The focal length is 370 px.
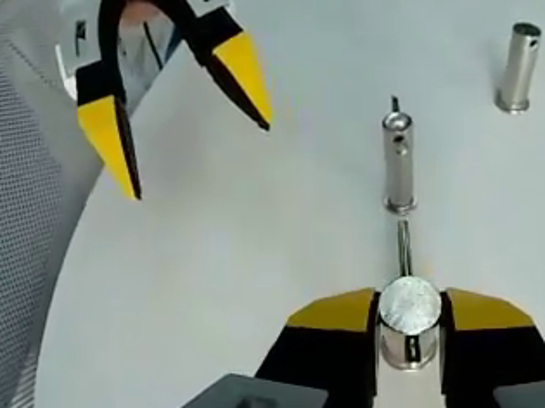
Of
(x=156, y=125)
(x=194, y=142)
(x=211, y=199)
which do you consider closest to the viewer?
(x=211, y=199)

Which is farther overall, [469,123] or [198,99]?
[198,99]

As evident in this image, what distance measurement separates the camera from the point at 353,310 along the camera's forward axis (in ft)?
0.339

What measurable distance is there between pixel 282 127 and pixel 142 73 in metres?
0.182

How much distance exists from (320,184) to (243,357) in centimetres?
11.1

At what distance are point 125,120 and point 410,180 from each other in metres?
0.142

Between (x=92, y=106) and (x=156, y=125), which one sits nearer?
(x=92, y=106)

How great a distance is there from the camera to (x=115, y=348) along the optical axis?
0.634 feet

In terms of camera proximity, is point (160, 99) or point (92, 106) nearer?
point (92, 106)

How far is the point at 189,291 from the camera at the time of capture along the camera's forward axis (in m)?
0.203

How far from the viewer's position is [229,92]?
0.172 meters

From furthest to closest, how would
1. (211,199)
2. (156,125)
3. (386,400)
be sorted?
(156,125)
(211,199)
(386,400)

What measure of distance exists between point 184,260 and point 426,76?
0.220 m

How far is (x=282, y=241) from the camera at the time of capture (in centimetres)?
20.6

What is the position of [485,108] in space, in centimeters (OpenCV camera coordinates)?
(14.7, -6.5, 21.8)

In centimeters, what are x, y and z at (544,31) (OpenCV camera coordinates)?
(25.4, -16.1, 25.0)

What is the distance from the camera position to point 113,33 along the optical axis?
0.562 ft

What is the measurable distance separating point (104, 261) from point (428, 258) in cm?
20.3

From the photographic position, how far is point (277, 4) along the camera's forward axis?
1.283 feet

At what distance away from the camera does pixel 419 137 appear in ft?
0.723

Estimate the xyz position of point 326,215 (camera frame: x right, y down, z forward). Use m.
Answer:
(0.030, 0.006, 0.207)

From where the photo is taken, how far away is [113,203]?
0.856 feet

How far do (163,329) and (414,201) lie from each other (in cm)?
16.0
